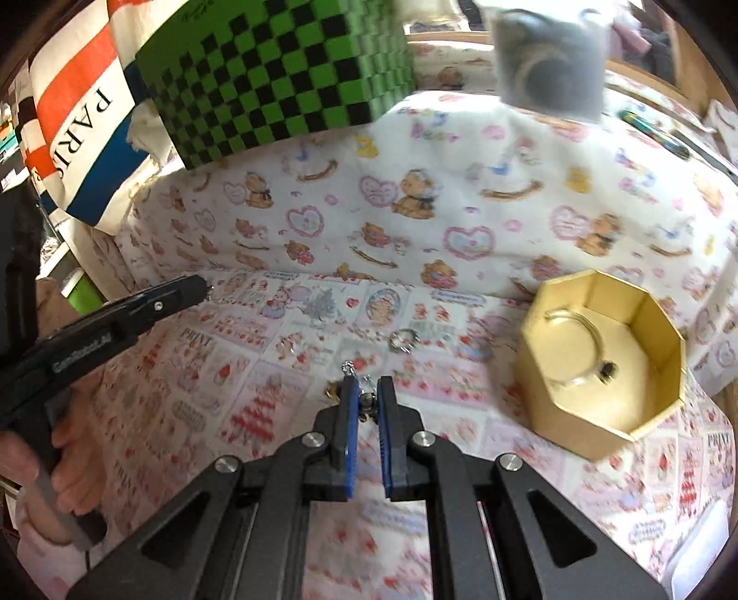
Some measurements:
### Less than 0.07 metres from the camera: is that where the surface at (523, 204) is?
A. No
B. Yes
A

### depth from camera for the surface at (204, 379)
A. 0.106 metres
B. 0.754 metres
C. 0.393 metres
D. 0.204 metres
D

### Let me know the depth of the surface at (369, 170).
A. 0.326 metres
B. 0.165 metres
B

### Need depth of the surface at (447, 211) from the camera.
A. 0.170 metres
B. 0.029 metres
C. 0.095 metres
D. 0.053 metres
A

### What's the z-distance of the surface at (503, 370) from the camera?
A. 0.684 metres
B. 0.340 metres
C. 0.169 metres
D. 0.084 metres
C

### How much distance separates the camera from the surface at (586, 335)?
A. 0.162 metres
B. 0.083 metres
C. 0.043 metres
A

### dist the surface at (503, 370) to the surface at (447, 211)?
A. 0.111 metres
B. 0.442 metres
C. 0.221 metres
A

